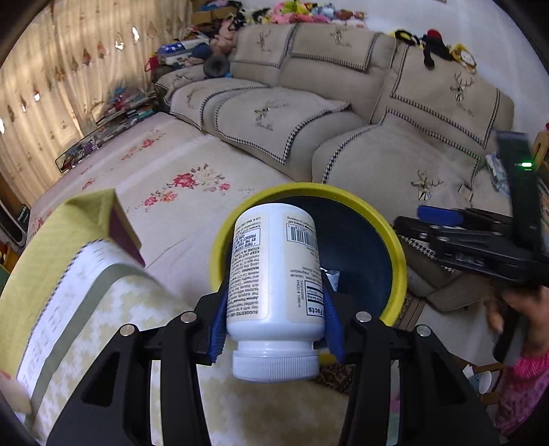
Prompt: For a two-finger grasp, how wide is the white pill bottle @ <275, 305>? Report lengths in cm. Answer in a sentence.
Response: The width of the white pill bottle @ <275, 305> is 4.3 centimeters.

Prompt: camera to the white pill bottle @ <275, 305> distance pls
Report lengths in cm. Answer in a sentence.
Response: In this image, the depth of the white pill bottle @ <275, 305> is roughly 8.1 centimeters.

